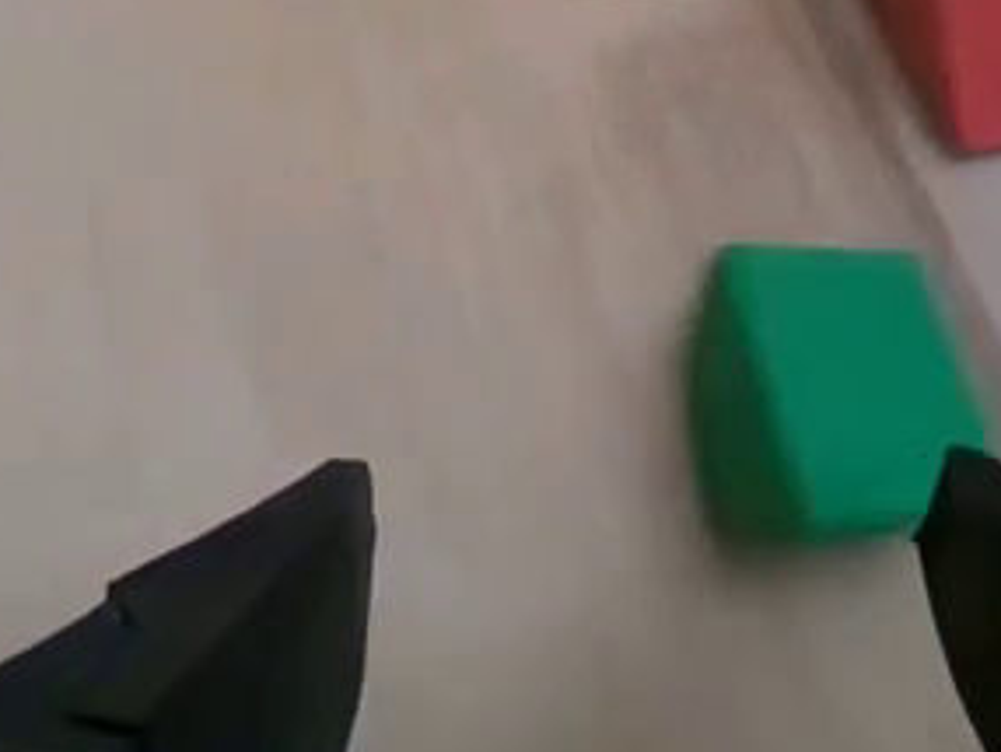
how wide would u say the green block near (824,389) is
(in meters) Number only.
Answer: 0.036
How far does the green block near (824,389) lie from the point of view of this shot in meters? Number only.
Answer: 0.135
